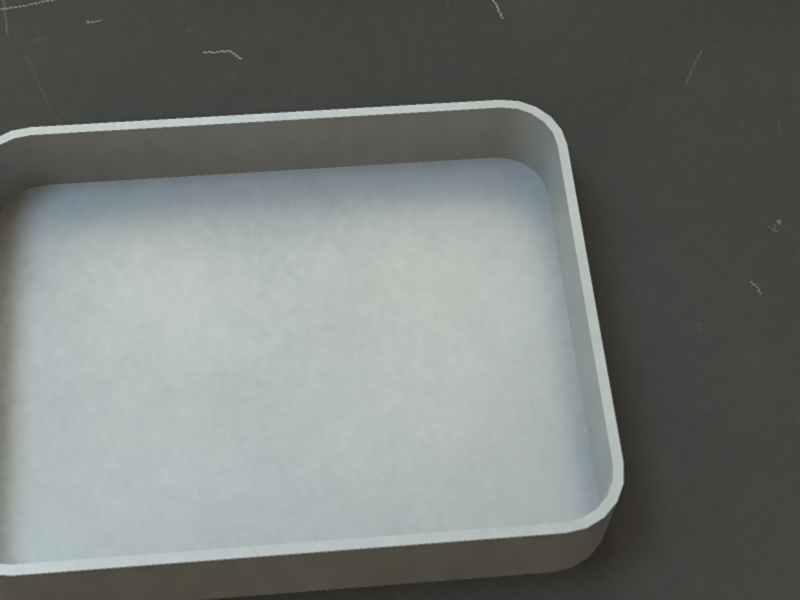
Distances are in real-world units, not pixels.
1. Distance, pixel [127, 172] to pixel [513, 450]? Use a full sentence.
The distance of pixel [127, 172] from pixel [513, 450] is about 11.2 cm.
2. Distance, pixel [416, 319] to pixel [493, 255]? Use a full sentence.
The distance of pixel [416, 319] from pixel [493, 255] is about 2.5 cm.
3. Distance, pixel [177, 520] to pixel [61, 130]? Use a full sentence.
The distance of pixel [177, 520] from pixel [61, 130] is about 9.3 cm.
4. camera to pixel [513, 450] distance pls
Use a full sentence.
The estimated depth of pixel [513, 450] from the camera is 31.4 cm.
